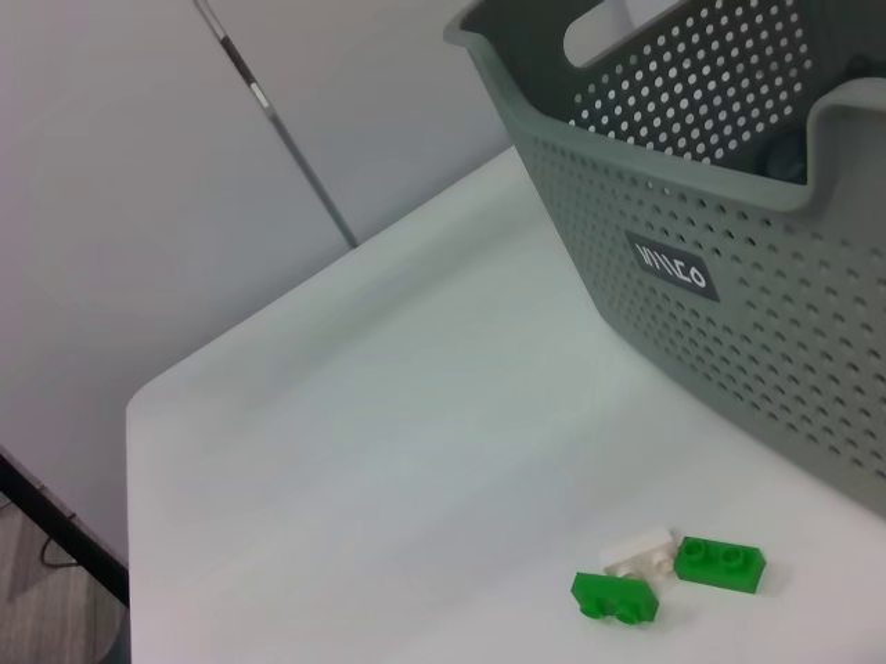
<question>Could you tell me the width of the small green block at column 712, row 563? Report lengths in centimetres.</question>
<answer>1.7</answer>
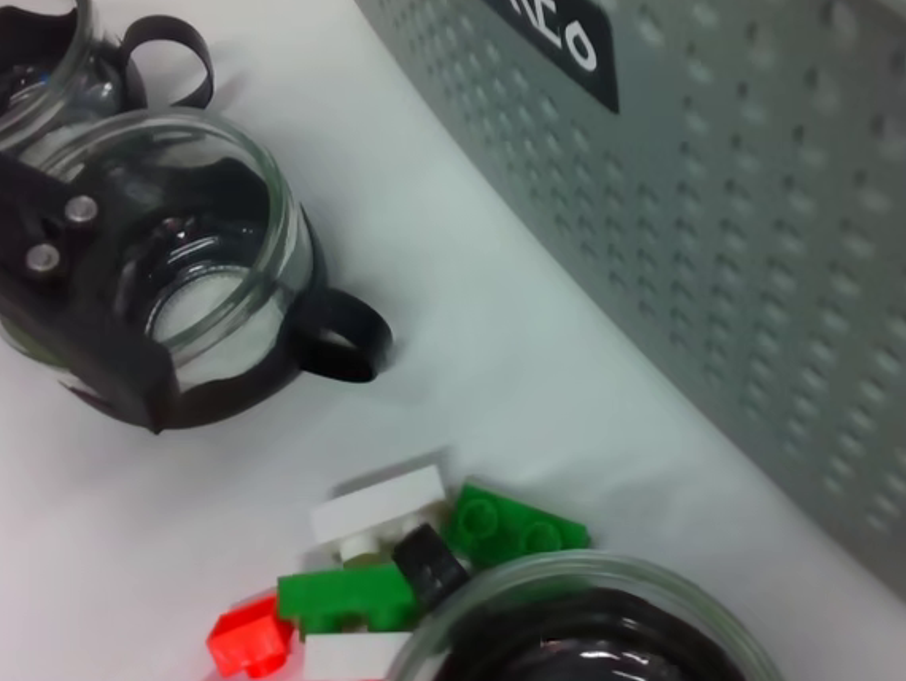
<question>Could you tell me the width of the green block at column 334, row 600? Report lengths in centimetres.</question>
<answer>1.3</answer>
